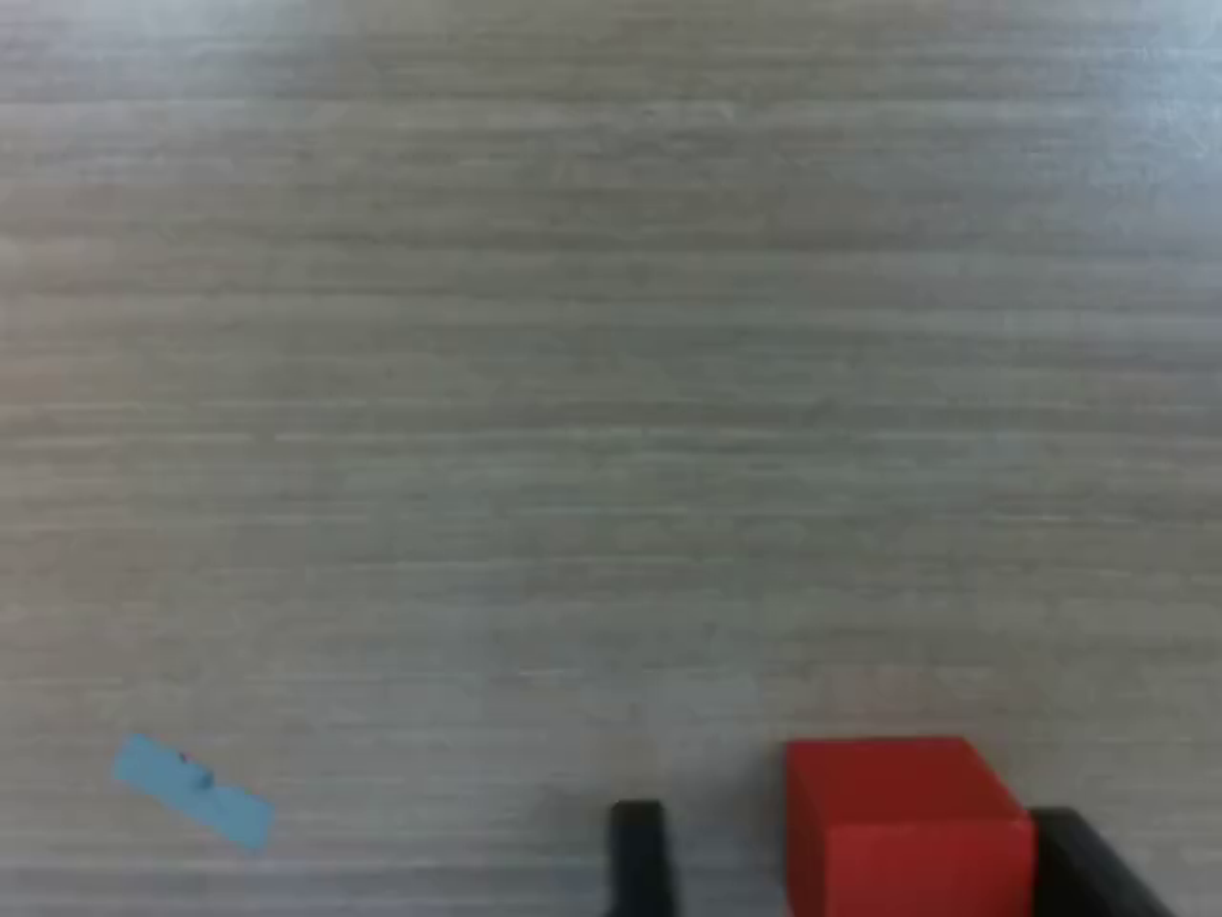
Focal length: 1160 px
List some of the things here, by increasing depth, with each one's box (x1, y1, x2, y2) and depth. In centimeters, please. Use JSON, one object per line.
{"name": "red cube", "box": [787, 737, 1035, 917], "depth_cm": 13.9}
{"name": "blue tape piece", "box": [113, 734, 275, 850], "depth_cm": 16.4}

